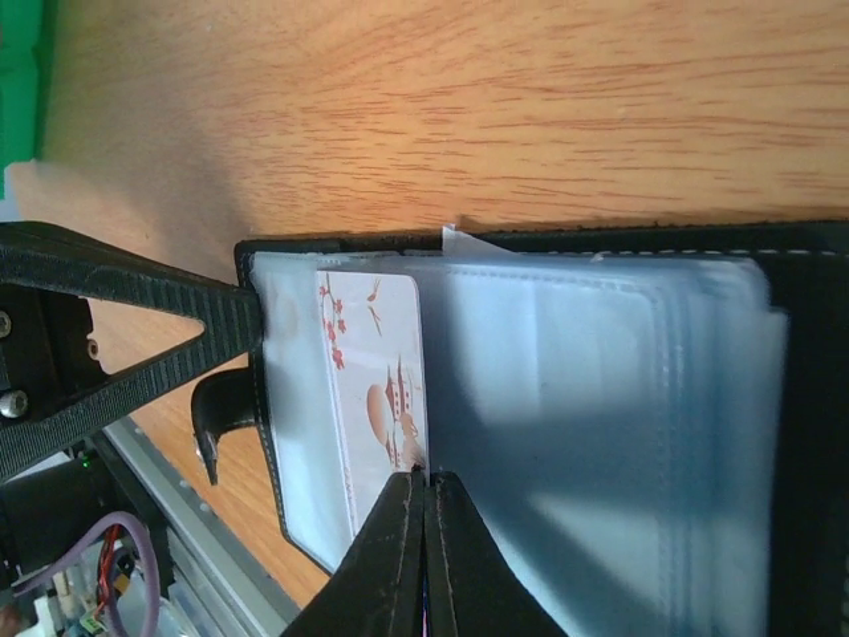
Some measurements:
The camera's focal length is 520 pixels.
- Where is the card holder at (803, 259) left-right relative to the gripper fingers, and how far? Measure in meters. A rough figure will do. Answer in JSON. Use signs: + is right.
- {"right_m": 0.04}
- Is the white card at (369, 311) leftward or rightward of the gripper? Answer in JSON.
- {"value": "left"}
